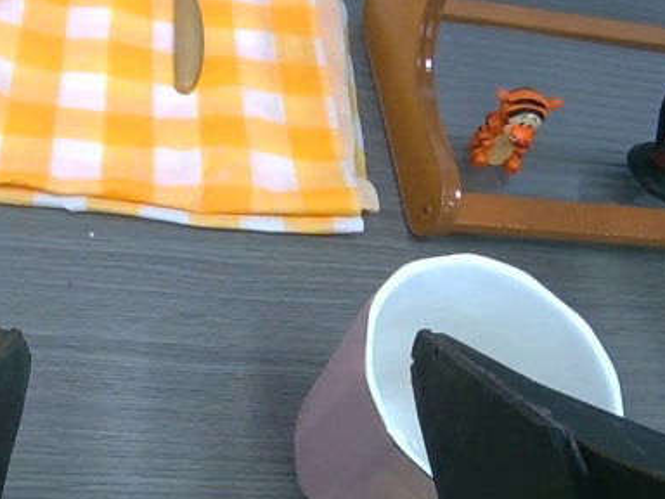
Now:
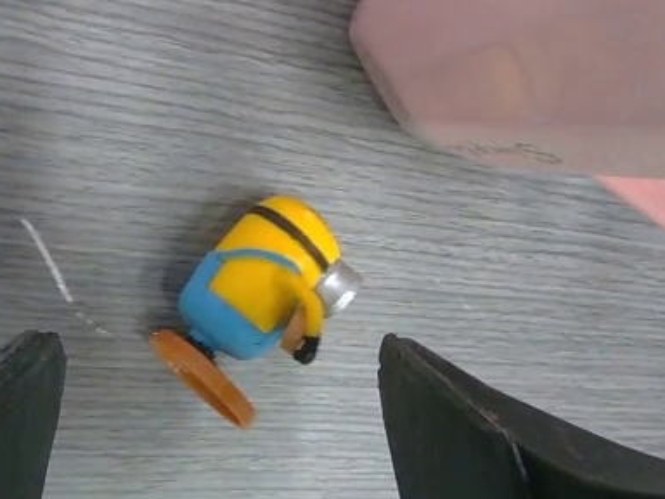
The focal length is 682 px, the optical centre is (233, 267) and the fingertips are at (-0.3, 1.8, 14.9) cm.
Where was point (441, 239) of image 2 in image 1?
out of view
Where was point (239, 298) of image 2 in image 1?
out of view
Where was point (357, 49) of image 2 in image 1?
[305, 493]
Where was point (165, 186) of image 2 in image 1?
out of view
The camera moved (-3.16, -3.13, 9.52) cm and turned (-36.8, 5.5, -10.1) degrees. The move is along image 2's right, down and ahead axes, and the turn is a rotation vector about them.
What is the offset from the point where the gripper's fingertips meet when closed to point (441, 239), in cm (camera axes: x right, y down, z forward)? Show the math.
Match in image 1: out of view, so can't triangulate
Estimated depth ≈ 20.3 cm
Right of the camera = (x - centre x) * depth / focal length = (441 - 233) * 20.3 / 682 = 6.2 cm
Down from the camera = (y - centre y) * depth / focal length = (239 - 267) * 20.3 / 682 = -0.8 cm
From the fingertips = (right, down, depth) - fingertips = (6.2, -0.8, 20.3) - (-0.3, 1.8, 14.9) = (6.5, -2.6, 5.4) cm
Between the fingers? no
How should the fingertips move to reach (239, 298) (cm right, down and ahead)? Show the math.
Match in image 1: out of view, so can't triangulate
Estimated depth ≈ 15.9 cm
Right of the camera = (x - centre x) * depth / focal length = (239 - 233) * 15.9 / 682 = 0.1 cm
Down from the camera = (y - centre y) * depth / focal length = (298 - 267) * 15.9 / 682 = 0.7 cm
From the fingertips = (right, down, depth) - fingertips = (0.1, 0.7, 15.9) - (-0.3, 1.8, 14.9) = (0.4, -1.1, 1.0) cm
Between the fingers? maybe
